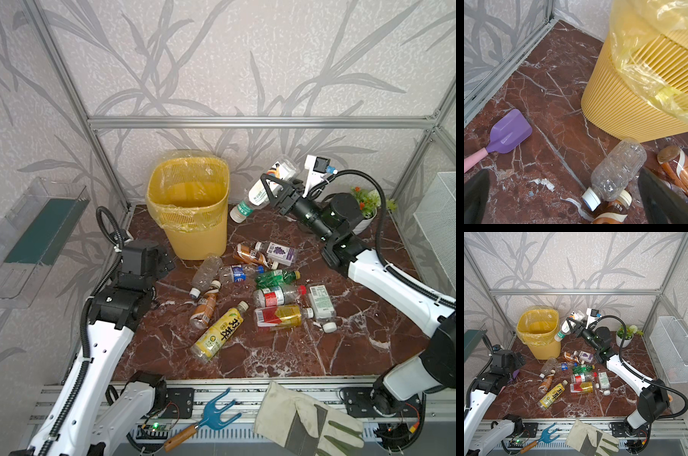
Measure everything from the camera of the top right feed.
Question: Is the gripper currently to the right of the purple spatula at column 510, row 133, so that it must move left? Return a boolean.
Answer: True

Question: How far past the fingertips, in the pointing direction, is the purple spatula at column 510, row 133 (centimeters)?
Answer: 20.0

